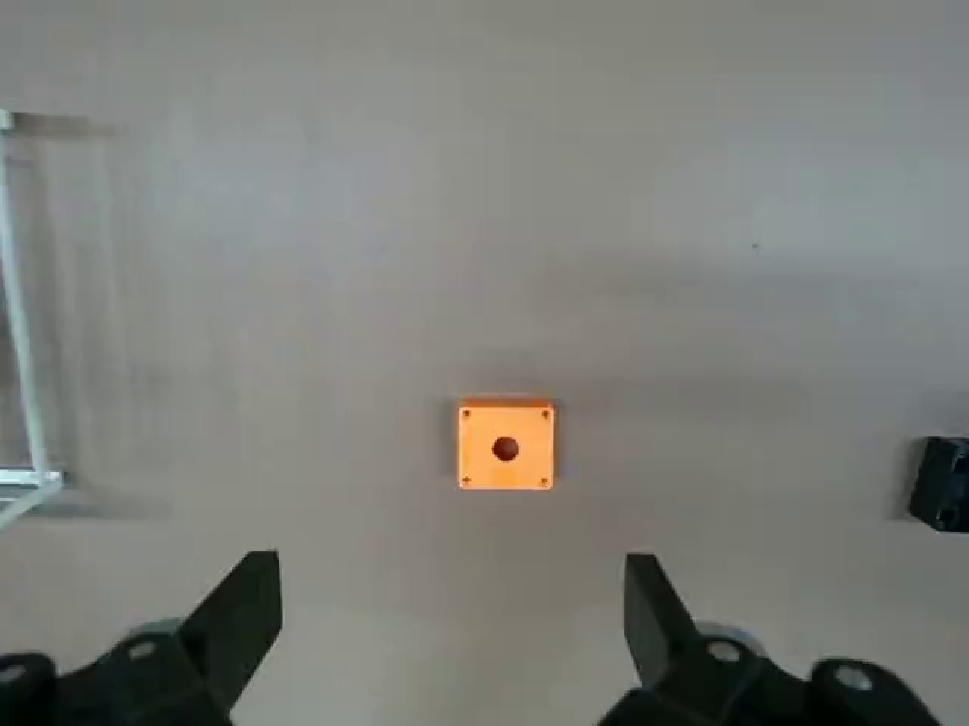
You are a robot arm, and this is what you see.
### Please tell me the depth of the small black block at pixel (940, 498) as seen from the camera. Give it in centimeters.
49.5

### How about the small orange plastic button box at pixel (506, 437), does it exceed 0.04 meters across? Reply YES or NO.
YES

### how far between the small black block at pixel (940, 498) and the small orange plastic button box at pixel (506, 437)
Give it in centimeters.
37.5

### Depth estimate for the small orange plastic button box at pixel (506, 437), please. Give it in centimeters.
48.3

